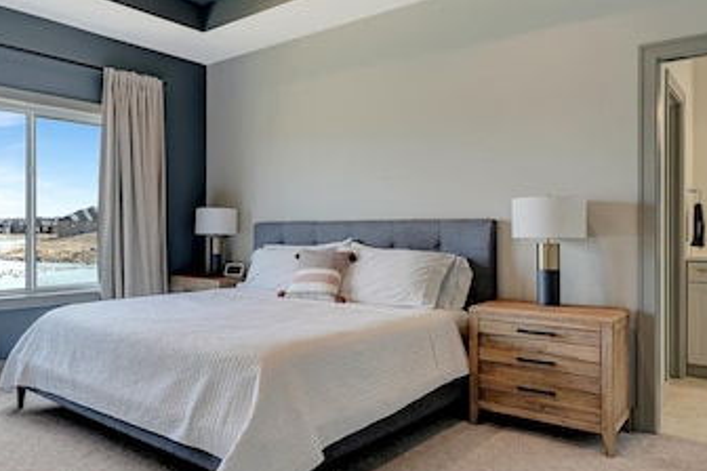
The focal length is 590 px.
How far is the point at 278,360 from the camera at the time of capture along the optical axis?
2.32 metres

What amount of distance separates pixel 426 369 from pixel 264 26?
2.96 m

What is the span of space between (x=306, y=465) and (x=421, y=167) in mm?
2500

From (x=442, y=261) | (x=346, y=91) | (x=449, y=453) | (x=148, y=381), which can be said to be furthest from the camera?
(x=346, y=91)

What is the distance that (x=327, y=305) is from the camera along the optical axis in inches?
141

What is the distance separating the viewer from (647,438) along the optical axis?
342 cm

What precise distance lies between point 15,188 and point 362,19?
2950 mm

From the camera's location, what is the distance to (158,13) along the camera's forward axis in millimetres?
4286

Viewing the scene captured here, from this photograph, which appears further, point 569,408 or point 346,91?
point 346,91

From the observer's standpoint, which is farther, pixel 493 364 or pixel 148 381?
pixel 493 364

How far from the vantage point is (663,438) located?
11.3ft

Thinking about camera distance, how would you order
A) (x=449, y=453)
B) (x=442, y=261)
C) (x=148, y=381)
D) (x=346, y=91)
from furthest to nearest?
(x=346, y=91) → (x=442, y=261) → (x=449, y=453) → (x=148, y=381)

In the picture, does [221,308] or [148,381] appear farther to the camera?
[221,308]

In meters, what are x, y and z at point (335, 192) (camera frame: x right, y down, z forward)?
(-0.17, -0.34, 4.71)

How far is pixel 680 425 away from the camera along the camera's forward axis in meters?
3.70

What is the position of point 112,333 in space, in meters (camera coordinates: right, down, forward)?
(-1.20, 0.49, 2.79)

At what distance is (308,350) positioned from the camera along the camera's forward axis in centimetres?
246

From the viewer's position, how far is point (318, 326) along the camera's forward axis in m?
2.84

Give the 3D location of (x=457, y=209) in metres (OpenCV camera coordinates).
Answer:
(0.66, -0.18, 4.12)

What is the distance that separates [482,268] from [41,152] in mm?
3404

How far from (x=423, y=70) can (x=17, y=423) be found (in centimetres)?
342

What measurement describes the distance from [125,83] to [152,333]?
9.15 feet

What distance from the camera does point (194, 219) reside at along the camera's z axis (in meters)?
5.45
